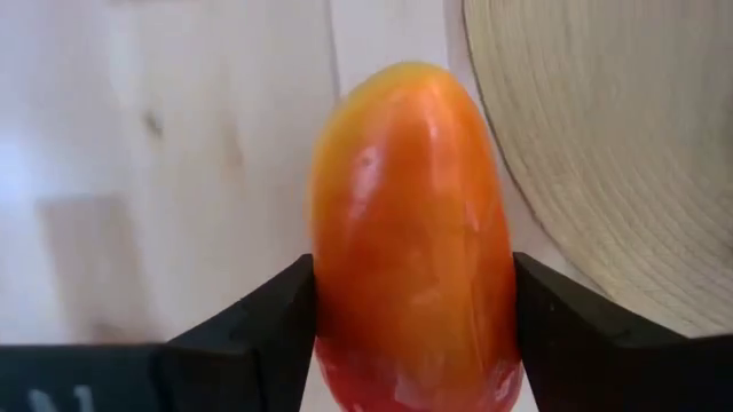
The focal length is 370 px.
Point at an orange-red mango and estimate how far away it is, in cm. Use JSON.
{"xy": [412, 229], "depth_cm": 8.2}
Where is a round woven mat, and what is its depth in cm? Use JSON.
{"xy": [619, 149], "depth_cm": 14.3}
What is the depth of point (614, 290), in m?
0.15
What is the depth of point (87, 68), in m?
0.14
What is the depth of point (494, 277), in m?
0.09
